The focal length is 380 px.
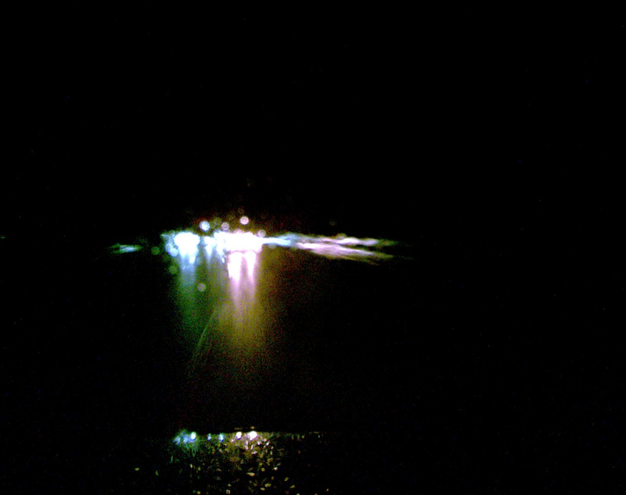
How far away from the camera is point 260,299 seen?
31.0ft

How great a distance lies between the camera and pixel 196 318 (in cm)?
760

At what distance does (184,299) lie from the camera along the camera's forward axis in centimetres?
990

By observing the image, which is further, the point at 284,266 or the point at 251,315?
the point at 284,266

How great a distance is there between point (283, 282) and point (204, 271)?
5973 millimetres

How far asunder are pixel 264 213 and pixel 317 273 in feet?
187

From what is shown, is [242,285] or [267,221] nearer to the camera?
[242,285]

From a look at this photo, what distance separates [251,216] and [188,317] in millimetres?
63110

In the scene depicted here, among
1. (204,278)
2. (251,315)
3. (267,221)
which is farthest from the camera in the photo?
(267,221)

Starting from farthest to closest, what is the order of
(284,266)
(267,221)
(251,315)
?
1. (267,221)
2. (284,266)
3. (251,315)

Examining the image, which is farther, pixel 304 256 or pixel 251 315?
pixel 304 256

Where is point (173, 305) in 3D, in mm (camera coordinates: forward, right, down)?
(8910, -3337, 1409)

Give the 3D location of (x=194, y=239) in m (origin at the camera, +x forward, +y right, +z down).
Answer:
(55.14, -17.68, -1.24)

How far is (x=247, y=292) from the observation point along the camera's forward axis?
34.4 ft

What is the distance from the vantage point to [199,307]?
8.61 m

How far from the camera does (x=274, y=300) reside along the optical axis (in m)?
9.38

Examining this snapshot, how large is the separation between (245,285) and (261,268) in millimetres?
5214

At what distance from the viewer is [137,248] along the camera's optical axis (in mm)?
34544

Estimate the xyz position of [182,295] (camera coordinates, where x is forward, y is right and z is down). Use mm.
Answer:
(10386, -3644, 1358)

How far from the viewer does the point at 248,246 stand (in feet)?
108

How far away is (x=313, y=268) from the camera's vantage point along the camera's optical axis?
1603cm

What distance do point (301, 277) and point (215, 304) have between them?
4813mm

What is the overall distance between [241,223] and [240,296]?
62956 millimetres
